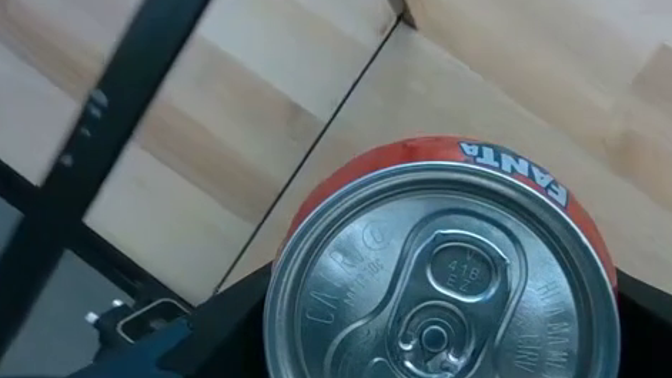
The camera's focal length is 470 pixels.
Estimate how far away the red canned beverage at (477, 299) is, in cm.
7.2
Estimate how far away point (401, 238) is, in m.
0.071
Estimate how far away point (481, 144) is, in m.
0.077
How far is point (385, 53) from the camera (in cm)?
21.0
